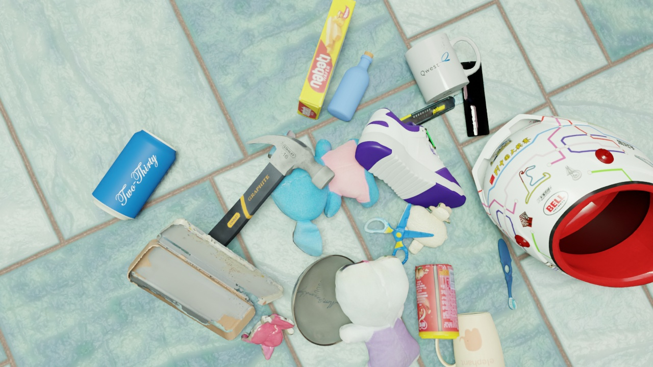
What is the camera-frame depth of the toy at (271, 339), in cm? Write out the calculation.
Edge pixels: (292, 321), (263, 353)
Physical size across the view ≈ 7.5 cm
Apparent size = √((292 − 263)² + (353 − 321)²) = 43 px
Focal length ≈ 470 px
Distance = focal length × physical size / apparent size = 470 × 7.5 / 43 = 82.0 cm
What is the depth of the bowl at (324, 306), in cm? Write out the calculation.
Edge pixels: (326, 255), (321, 345)
Physical size across the view ≈ 15.4 cm
Apparent size = √((326 − 321)² + (345 − 255)²) = 90 px
Distance = focal length × physical size / apparent size = 470 × 15.4 / 90 = 80.4 cm
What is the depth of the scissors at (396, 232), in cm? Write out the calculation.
Edge pixels: (367, 220), (406, 261)
Physical size across the view ≈ 10.1 cm
Apparent size = √((406 − 367)² + (261 − 220)²) = 57 px
Distance = focal length × physical size / apparent size = 470 × 10.1 / 57 = 83.3 cm
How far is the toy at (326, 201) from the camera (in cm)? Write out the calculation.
Edge pixels: (295, 244), (369, 173)
Physical size across the view ≈ 17.8 cm
Apparent size = √((369 − 295)² + (244 − 173)²) = 103 px
Distance = focal length × physical size / apparent size = 470 × 17.8 / 103 = 81.2 cm
